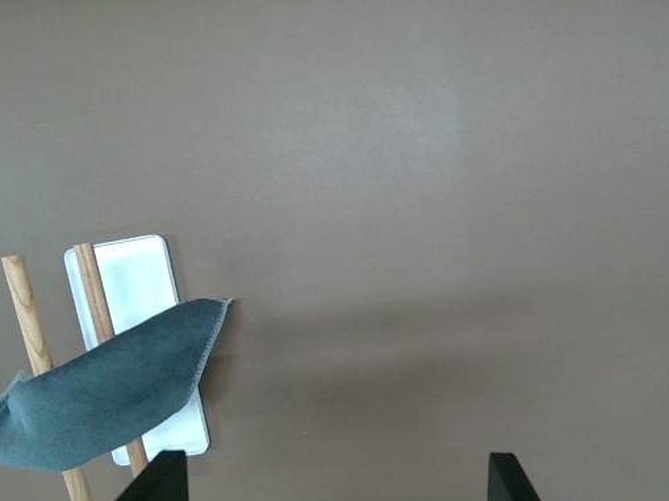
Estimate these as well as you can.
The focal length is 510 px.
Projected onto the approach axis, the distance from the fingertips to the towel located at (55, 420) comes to 24 centimeters.
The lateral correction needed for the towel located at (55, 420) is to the left.
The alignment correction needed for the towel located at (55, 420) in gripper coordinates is 25 centimeters to the left and 8 centimeters down.
